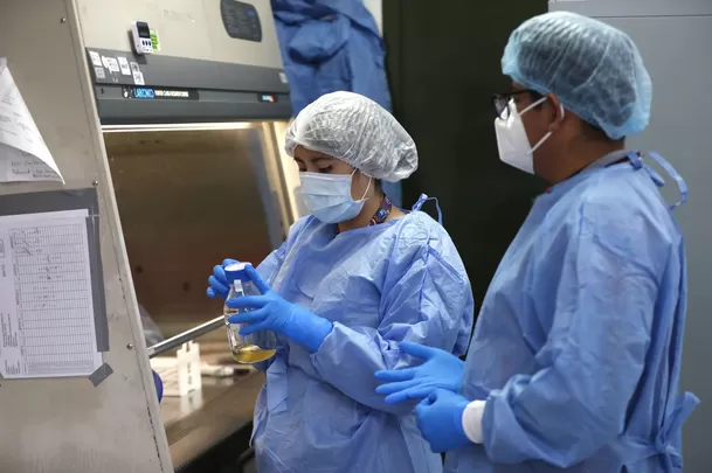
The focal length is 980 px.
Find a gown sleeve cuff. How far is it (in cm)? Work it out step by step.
Position in the image: (474, 421)
Opposite edges: (474, 443), (475, 401)
Size in pixels = sqrt((475 - 474)**2 + (443 - 401)**2) = 42 px
Real size ~ 6.3 cm
Distance from the camera = focal length * real size / size in pixels = 980 * 6.3 / 42 = 147.0 cm
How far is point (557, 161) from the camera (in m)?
1.48
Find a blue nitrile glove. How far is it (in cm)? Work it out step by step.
Position in the image: (278, 317)
Opposite edges: (229, 299), (325, 338)
Size in pixels = sqrt((325 - 229)**2 + (338 - 299)**2) = 104 px
Real size ~ 18.9 cm
Distance from the camera = focal length * real size / size in pixels = 980 * 18.9 / 104 = 178.1 cm
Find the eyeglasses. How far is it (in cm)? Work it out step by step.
Position in the image: (507, 99)
Opposite edges: (495, 109), (532, 90)
Size in pixels = sqrt((532 - 495)**2 + (109 - 90)**2) = 42 px
Real size ~ 6.6 cm
Distance from the camera = focal length * real size / size in pixels = 980 * 6.6 / 42 = 154.0 cm
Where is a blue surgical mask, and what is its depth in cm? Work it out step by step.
Position in the image: (331, 196)
Opposite edges: (299, 178), (360, 210)
Size in pixels = sqrt((360 - 299)**2 + (210 - 178)**2) = 69 px
Real size ~ 13.3 cm
Distance from the camera = focal length * real size / size in pixels = 980 * 13.3 / 69 = 188.9 cm
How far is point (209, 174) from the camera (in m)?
2.42
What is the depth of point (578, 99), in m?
1.43
